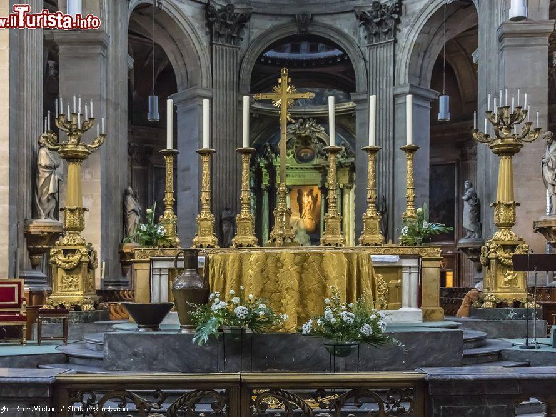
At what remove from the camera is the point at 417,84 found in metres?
22.4

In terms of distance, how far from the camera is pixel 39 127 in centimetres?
1322

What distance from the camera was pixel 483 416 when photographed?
3.98 m

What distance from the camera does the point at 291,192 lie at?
28372 mm

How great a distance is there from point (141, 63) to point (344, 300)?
2227 centimetres

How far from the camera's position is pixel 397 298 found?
978 cm

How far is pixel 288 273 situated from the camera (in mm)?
7488

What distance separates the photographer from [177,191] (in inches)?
910

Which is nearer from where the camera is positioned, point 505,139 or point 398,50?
point 505,139

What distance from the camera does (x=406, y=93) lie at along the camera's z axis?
21861 millimetres

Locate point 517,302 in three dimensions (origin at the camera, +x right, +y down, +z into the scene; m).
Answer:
(3.37, 1.32, 10.91)

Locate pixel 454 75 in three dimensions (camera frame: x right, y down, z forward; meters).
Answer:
(6.54, -4.92, 28.62)

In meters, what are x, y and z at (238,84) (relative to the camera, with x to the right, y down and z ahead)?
(-1.17, -3.67, 23.01)

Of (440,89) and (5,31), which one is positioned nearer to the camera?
(5,31)

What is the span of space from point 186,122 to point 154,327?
49.6ft

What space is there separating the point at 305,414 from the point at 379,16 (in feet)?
64.9

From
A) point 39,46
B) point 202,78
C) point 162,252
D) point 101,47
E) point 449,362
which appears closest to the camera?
point 449,362

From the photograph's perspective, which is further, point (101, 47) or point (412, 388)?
point (101, 47)

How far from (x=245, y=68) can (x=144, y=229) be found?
44.5ft

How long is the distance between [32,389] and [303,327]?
2909 millimetres

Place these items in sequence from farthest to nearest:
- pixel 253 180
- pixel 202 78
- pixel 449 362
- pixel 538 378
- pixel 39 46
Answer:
pixel 253 180
pixel 202 78
pixel 39 46
pixel 449 362
pixel 538 378

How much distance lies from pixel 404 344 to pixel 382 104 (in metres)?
15.7

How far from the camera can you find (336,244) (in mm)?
10033
